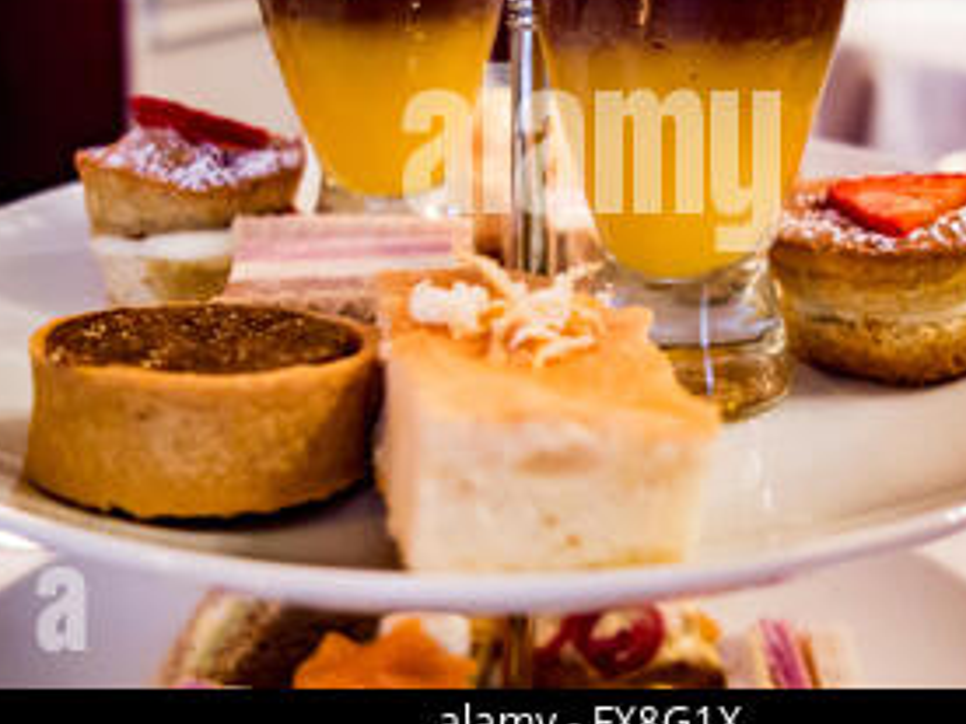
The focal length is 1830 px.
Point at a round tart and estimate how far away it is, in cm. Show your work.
Position in the image: (201, 407)
Edges: (33, 414), (376, 400)
Span in the image = sqrt((376 - 33)^2 + (414 - 400)^2) = 343 px
Actual span ≈ 5.1 cm
Depth = focal length * actual span / span in the image = 1830 * 5.1 / 343 = 27.2 cm
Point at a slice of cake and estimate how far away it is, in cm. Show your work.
Position in the image: (533, 428)
Edges: (386, 348), (698, 522)
Span in the image = sqrt((698 - 386)^2 + (522 - 348)^2) = 357 px
Actual span ≈ 5.0 cm
Depth = focal length * actual span / span in the image = 1830 * 5.0 / 357 = 25.6 cm
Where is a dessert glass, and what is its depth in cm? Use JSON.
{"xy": [691, 106], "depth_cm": 32.1}
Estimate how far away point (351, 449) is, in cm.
28.2
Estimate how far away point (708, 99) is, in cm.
32.0
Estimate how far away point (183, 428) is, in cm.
26.8
